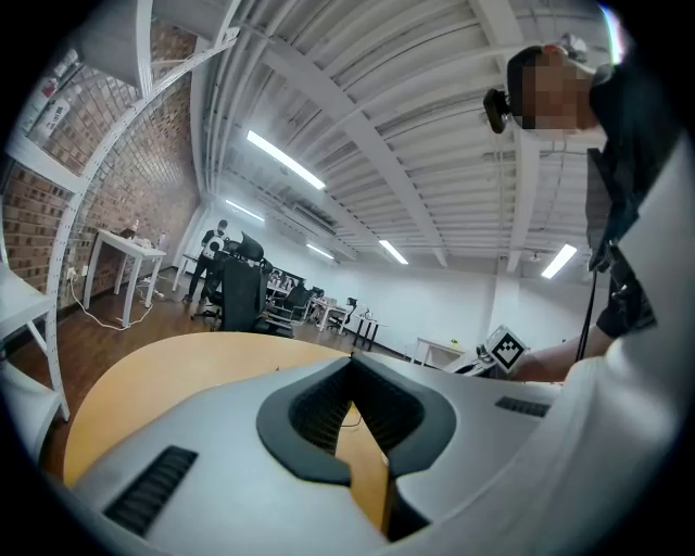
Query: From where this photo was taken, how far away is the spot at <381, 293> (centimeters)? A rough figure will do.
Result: about 463 cm
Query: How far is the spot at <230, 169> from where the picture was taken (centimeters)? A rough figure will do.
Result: about 280 cm
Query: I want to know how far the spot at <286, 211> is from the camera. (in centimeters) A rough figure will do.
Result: about 368 cm
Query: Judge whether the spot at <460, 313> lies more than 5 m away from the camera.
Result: no
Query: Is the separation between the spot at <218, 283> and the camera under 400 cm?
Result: yes
